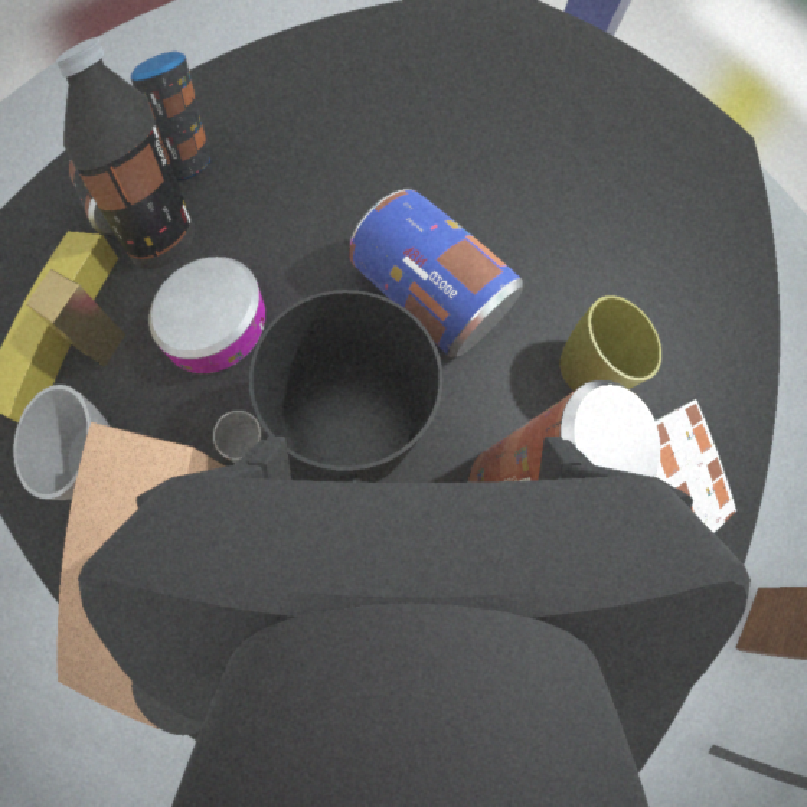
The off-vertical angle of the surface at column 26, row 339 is 90°.
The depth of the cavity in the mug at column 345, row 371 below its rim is 8.7 centimetres.
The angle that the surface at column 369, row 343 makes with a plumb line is 1°.
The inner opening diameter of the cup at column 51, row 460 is 6.9 centimetres.
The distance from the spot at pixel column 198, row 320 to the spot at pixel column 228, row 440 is 8.4 centimetres.
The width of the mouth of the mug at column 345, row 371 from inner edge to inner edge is 8.9 centimetres.
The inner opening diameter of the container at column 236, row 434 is 2.9 centimetres.
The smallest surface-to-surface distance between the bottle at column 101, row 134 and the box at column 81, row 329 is 5.9 centimetres.
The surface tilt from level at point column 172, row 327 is 0°.
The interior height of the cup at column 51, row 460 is 5.2 centimetres.
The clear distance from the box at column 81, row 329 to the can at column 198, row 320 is 3.8 centimetres.
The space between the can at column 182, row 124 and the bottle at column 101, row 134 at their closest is 5.0 centimetres.
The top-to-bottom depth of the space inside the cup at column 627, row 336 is 5.9 centimetres.
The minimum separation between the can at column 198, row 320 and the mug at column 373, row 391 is 4.2 centimetres.
